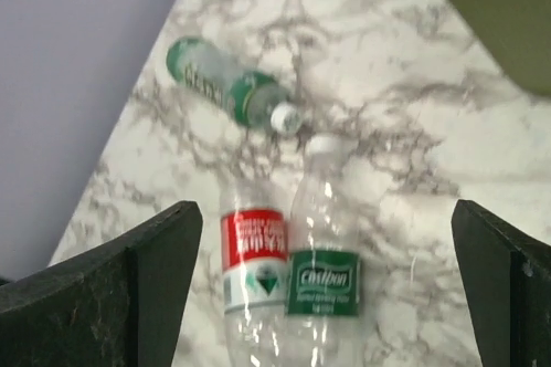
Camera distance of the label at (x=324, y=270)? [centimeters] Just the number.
39.8
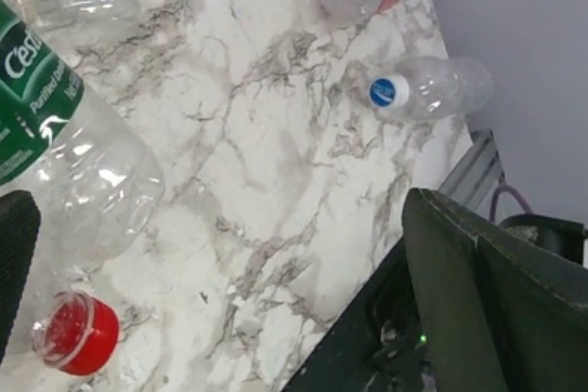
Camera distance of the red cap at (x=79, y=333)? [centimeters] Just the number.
26.3
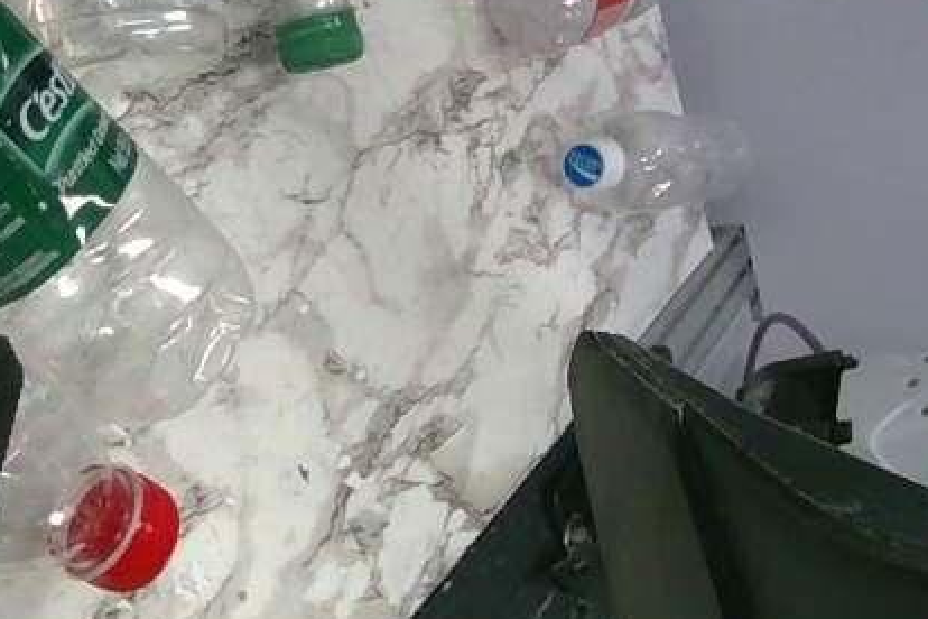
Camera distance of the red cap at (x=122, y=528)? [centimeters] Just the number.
26.3
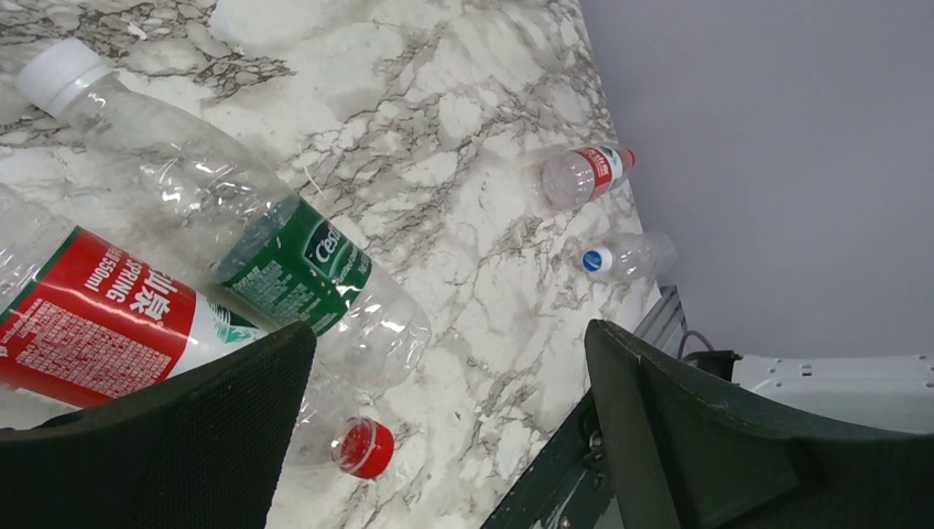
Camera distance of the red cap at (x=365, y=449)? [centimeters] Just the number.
27.0
